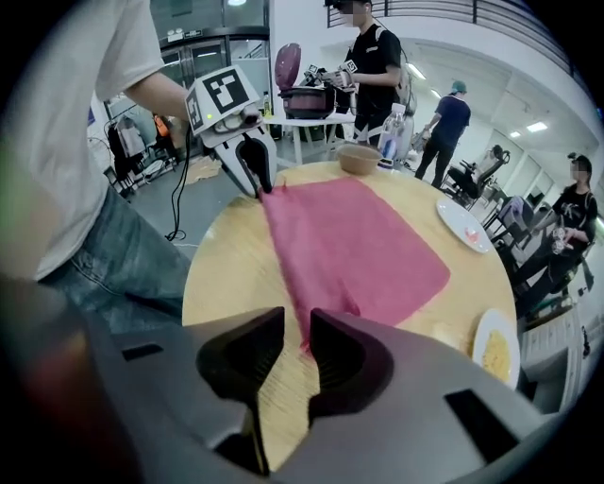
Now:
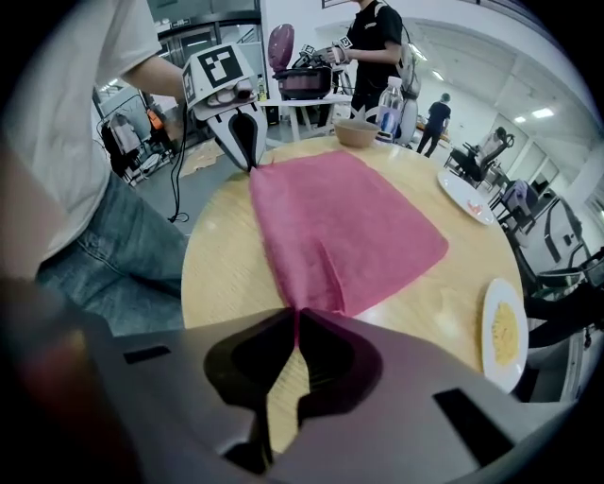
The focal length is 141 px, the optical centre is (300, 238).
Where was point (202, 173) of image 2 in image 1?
[204, 185]
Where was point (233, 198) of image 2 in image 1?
[240, 223]
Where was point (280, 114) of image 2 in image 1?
[283, 130]
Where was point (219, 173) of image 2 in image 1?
[221, 185]
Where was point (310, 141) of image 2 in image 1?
[316, 165]
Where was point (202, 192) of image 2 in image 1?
[203, 203]
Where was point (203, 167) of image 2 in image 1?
[205, 178]
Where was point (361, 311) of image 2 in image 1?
hidden
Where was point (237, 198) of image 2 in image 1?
[244, 224]
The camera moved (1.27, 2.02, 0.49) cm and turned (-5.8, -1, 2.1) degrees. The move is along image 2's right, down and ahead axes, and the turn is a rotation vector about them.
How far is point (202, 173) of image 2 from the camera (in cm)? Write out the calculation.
Match in image 1: (204, 185)
Lens distortion: too large to triangulate
Depth by eye ~ 169.3 cm
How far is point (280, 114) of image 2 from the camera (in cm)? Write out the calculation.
Match in image 1: (283, 130)
Lens distortion: too large to triangulate
Depth by eye ~ 277.6 cm
